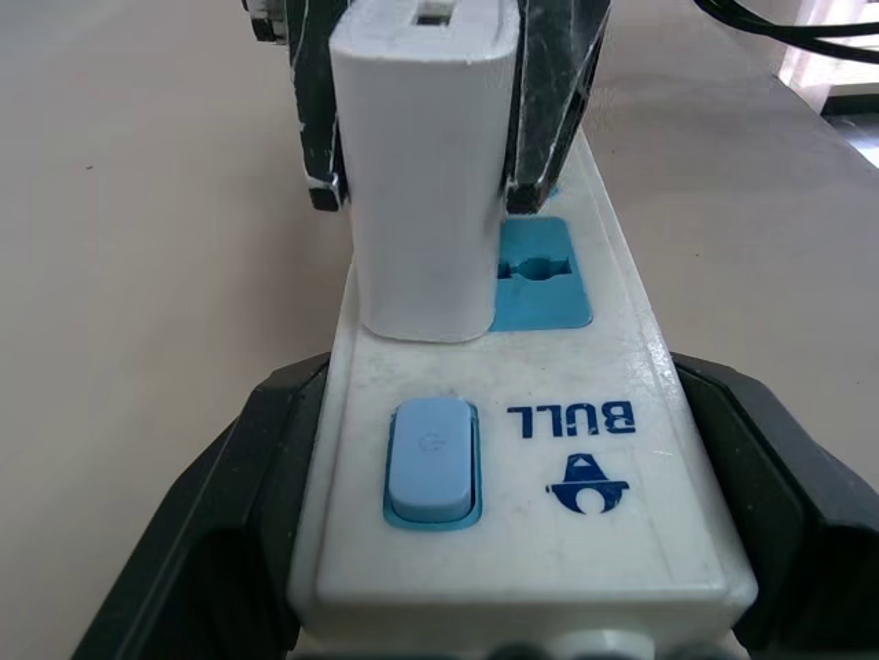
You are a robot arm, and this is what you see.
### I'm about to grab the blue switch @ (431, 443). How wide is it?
roughly 0.011m

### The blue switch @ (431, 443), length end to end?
roughly 0.018m

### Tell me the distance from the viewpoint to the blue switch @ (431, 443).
roughly 0.075m

